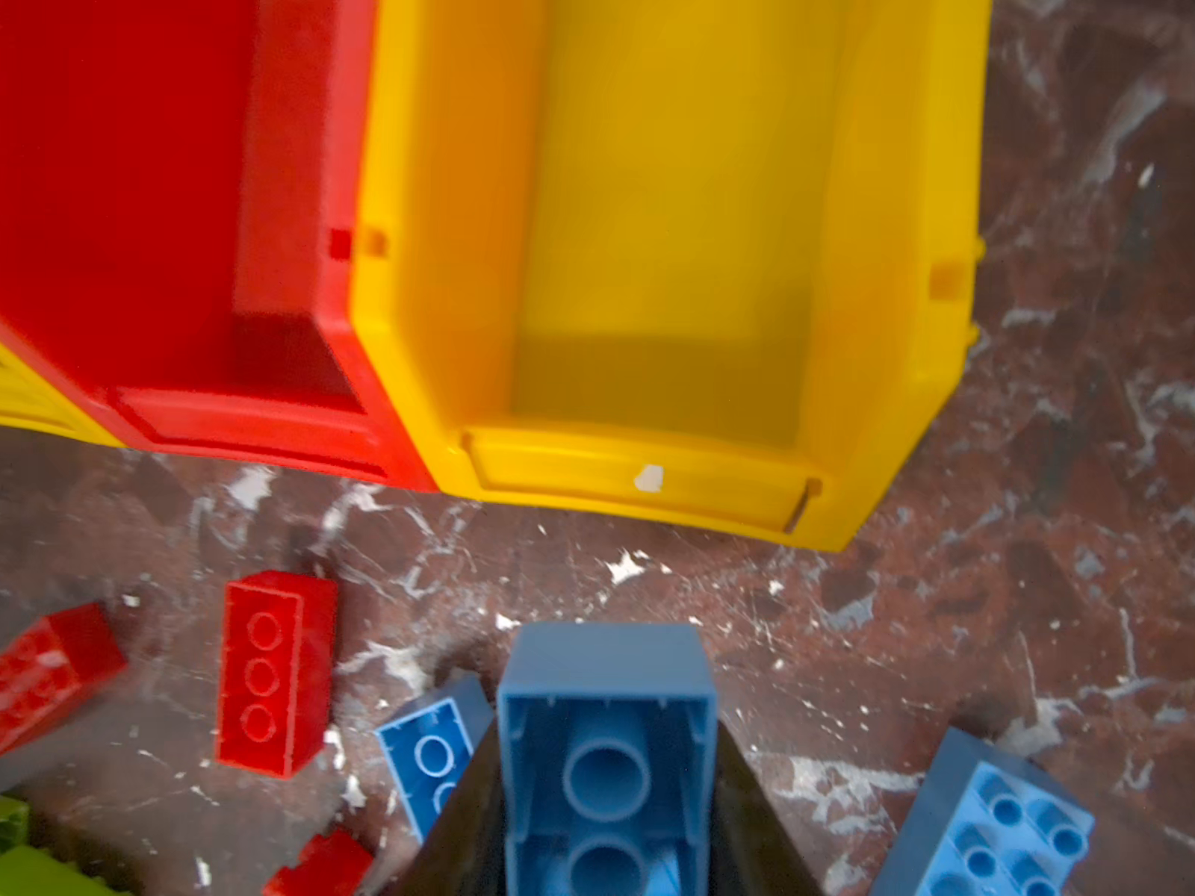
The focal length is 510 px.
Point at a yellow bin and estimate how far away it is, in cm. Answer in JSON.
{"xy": [660, 303], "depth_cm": 17.4}
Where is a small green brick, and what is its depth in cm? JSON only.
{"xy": [3, 832], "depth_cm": 22.9}
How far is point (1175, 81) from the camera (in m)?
0.149
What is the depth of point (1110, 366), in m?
0.153
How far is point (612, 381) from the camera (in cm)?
17.7
